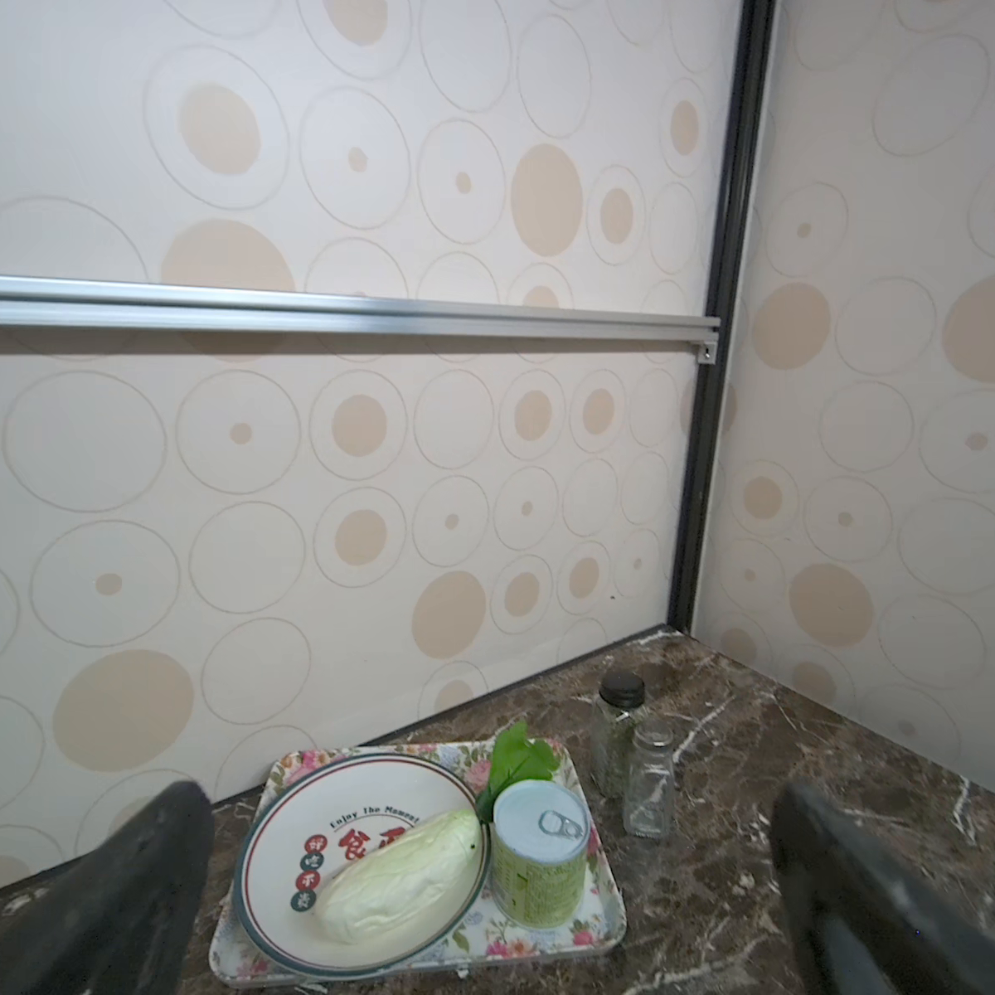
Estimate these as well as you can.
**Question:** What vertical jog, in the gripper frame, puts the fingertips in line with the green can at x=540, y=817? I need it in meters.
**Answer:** The TCP, moving up or down in the gripper frame to center on the green can at x=540, y=817, needs to go 0.315 m down.

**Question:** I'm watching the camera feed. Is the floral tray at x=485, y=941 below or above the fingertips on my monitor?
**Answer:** In the photo, the floral tray at x=485, y=941 is below the fingertips.

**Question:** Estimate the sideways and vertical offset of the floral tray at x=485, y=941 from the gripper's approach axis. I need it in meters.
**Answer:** Move the gripper 0.002 m right and 0.363 m down.

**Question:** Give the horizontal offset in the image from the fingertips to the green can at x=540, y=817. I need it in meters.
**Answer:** Close to 0.046 m right.

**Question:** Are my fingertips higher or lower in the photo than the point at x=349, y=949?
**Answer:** In the photo, the fingertips appear higher than the point at x=349, y=949.

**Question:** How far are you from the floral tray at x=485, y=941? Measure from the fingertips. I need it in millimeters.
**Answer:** The gap is 399 mm.

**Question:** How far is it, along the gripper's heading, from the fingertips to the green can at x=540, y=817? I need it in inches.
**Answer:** I'd say 8.8 in.

